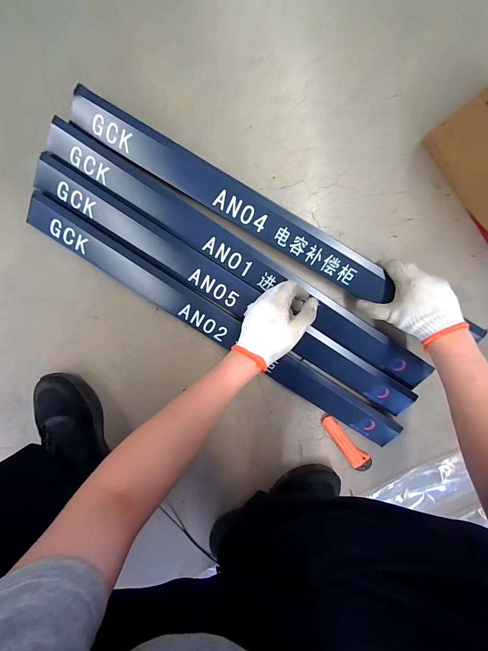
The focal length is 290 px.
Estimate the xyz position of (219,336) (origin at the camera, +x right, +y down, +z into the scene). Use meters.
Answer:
(-0.047, 0.022, 0.535)

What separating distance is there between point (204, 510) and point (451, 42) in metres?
0.98

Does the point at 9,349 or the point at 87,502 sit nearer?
the point at 87,502

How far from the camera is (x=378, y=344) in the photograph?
539mm

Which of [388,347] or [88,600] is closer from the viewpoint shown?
[88,600]

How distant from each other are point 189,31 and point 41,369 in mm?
666

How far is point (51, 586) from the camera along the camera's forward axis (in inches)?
8.48

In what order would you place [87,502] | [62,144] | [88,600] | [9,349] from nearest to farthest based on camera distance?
[88,600] → [87,502] → [62,144] → [9,349]

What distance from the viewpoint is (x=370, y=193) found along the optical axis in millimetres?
531

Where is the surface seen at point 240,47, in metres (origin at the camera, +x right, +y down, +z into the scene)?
(-0.006, -0.475, 0.508)

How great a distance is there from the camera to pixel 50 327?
1.811ft

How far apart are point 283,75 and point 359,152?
184 mm

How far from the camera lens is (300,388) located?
55.9 centimetres

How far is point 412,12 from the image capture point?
0.49 metres

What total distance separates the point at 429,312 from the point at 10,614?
558 mm

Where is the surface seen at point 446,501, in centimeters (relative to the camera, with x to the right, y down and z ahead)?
(43.6, 38.1, 60.0)

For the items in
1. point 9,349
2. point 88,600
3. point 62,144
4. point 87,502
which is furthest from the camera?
point 9,349

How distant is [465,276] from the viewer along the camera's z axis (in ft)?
1.80

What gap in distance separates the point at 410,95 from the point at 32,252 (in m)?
0.72

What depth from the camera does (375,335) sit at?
53.7 centimetres

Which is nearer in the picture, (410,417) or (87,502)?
(87,502)

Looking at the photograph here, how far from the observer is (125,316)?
1.817 feet

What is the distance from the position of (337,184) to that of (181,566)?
0.88 meters
